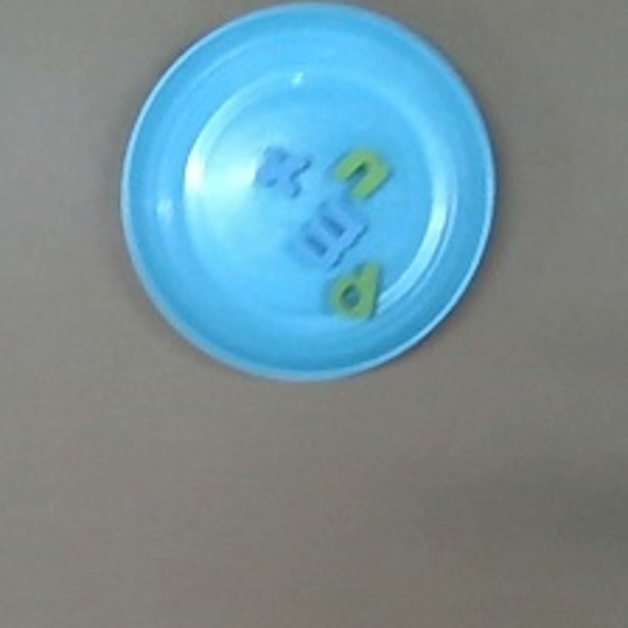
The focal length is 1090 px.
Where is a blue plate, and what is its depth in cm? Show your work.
Position in the image: (186, 234)
Endpoints: (121, 192), (497, 192)
Apparent size = 497 - 121 = 376 px
True size: about 20.2 cm
Distance = focal length * true size / apparent size = 1090 * 20.2 / 376 = 58.6 cm
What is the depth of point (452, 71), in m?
0.568
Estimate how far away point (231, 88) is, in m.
0.596
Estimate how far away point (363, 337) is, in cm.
60.2
